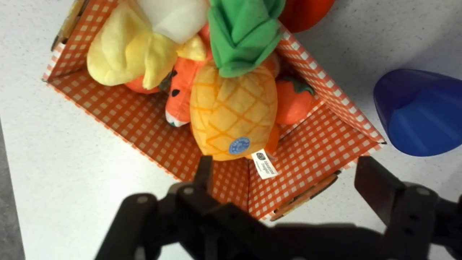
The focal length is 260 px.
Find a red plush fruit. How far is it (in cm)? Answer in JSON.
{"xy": [292, 103], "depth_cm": 26.9}
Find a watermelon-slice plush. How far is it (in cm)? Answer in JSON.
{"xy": [179, 92], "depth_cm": 26.9}
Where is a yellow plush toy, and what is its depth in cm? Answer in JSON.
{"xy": [118, 54], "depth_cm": 19.3}
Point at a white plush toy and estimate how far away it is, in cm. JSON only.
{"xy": [176, 17], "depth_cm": 20.9}
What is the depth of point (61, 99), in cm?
36.2
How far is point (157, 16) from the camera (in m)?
0.209
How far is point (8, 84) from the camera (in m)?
0.358
